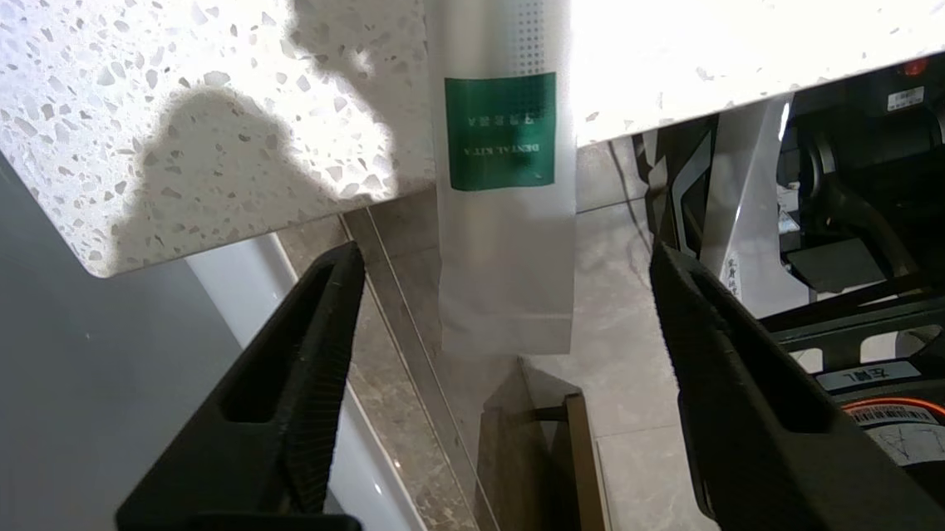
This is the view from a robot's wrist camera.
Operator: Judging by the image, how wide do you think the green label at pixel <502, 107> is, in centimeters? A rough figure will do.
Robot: 3 centimeters
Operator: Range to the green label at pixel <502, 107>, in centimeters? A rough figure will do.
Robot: 13 centimeters, roughly.
